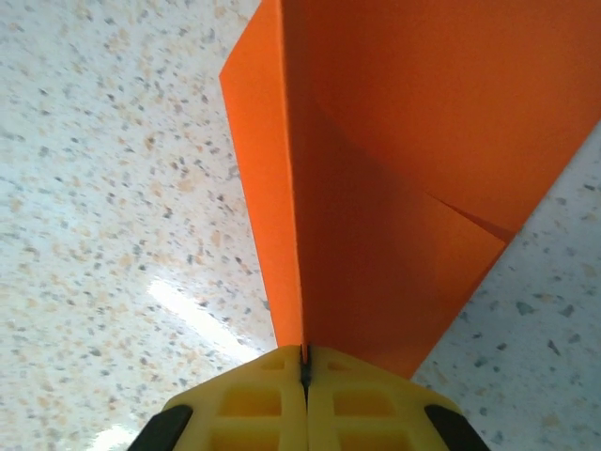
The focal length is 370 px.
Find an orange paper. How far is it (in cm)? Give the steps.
Pixel: (404, 131)
Opposite edges: (244, 188), (547, 188)
Size in the image = 547 - 244 = 303 px
Physical size ≈ 8.3 cm
Distance from the camera = focal length * physical size / size in the image = 370 * 8.3 / 303 = 10.1 cm
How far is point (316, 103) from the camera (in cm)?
10.3
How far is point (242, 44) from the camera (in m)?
0.113
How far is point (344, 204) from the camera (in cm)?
10.2
